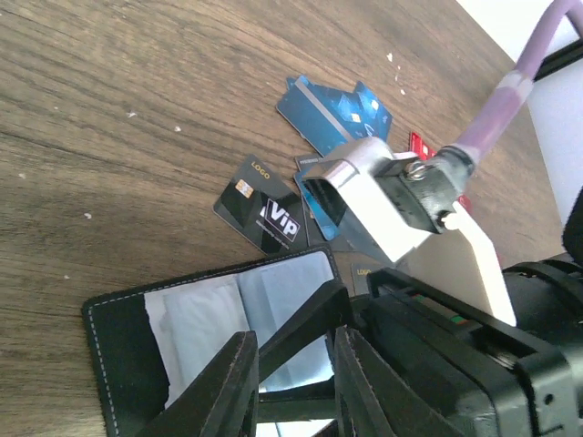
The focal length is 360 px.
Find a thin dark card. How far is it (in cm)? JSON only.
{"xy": [256, 204], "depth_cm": 22.9}
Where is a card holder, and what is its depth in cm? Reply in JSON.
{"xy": [128, 364], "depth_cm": 15.6}
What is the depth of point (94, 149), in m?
0.176
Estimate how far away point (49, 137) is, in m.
0.165
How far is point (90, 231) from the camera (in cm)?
16.5
